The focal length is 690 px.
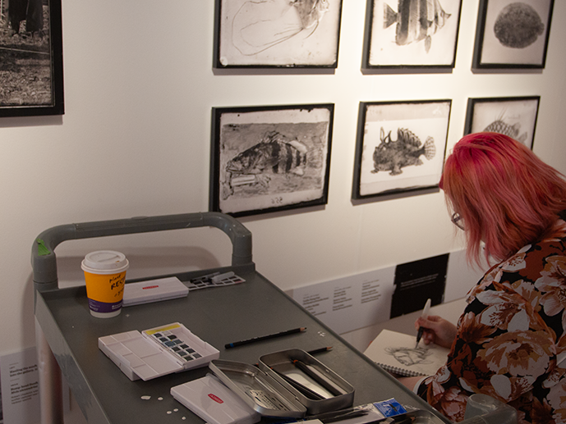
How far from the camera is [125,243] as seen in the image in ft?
6.84

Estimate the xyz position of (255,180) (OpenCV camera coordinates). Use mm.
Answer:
(-87, -103, 2247)

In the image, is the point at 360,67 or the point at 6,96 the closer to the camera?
the point at 6,96

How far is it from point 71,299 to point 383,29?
4.49 ft

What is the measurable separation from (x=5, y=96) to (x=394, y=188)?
4.71 ft

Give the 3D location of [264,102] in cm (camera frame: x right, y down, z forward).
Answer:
(-5, -35, 218)

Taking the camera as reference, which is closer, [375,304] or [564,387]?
[564,387]

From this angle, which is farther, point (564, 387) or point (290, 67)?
point (290, 67)

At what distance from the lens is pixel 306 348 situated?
5.23ft

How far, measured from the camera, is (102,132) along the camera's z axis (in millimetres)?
1937

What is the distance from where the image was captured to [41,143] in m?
1.86

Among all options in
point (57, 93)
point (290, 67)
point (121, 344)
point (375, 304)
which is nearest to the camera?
point (121, 344)

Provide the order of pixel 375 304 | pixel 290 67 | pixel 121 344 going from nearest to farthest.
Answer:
pixel 121 344 → pixel 290 67 → pixel 375 304

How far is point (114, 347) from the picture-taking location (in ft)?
4.91

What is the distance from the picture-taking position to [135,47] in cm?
192

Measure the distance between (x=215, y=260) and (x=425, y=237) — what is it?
1.03m

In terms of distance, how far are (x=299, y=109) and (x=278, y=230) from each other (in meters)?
0.42

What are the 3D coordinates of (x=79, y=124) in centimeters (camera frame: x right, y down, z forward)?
(-54, -23, 190)

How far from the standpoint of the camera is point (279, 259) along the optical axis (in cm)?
241

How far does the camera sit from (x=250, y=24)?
207 cm

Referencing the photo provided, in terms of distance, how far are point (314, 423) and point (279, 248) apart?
3.90 ft

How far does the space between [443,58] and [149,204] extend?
127cm

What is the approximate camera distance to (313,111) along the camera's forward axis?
2.29 metres
